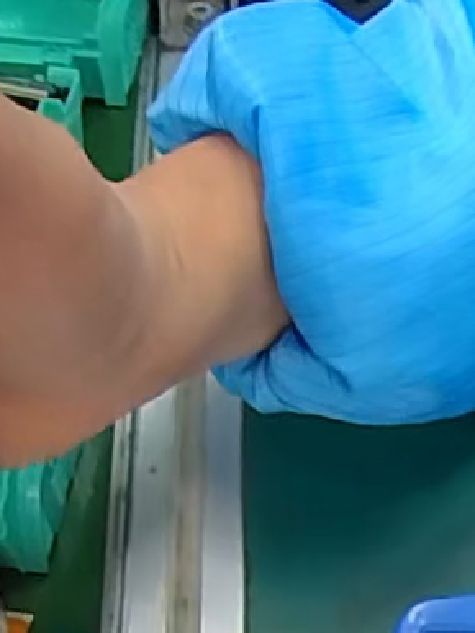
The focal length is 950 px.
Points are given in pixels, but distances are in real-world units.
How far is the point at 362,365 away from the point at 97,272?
0.273ft

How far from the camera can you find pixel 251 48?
0.237 meters

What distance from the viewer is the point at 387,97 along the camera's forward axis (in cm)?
25.1

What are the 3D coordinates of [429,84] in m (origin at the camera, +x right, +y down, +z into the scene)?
(0.053, -0.064, 0.259)

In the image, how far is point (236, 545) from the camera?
30.8 centimetres

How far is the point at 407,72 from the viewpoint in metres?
0.262

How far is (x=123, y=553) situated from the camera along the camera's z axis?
310mm

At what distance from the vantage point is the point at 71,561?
308 mm

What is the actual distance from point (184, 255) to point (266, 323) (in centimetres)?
4.3

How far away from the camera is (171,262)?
0.199 meters

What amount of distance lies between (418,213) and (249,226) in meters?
0.043

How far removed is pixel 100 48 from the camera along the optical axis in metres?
0.403

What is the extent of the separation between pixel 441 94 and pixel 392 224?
5.0 cm

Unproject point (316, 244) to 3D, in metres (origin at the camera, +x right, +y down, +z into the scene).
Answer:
(0.018, -0.016, 0.216)

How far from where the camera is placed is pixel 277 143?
0.706 feet

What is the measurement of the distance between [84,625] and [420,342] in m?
0.149

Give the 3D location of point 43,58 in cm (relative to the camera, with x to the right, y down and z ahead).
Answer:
(-8.0, -10.7, 40.3)
